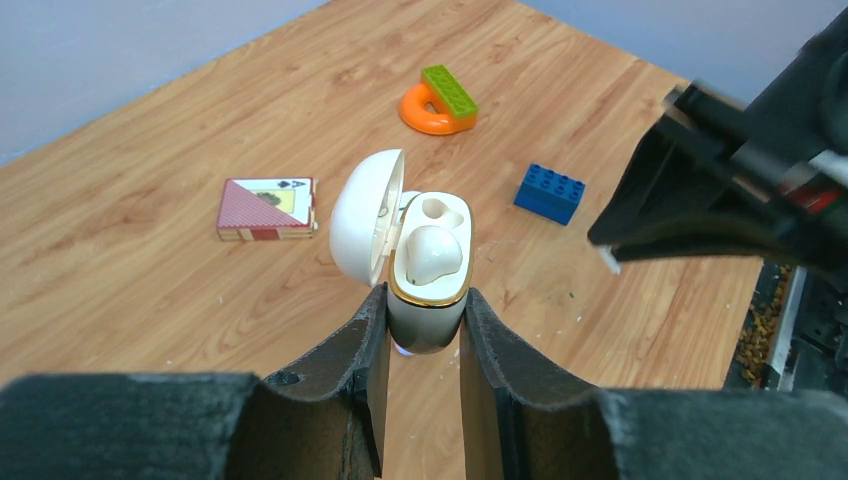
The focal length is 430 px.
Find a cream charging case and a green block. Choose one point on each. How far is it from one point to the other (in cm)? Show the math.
Cream charging case: pixel (422, 239), depth ≈ 11.4 cm
Green block: pixel (437, 77), depth ≈ 55.4 cm
Offset across the image ≈ 21.3 cm
Depth offset = 55.4 - 11.4 = 44.0 cm
Distance = √(offset across the image² + depth offset²) = √(21.3² + 44.0²) = 48.9 cm
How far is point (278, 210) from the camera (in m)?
0.429
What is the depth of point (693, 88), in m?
0.211
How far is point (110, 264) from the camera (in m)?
0.401
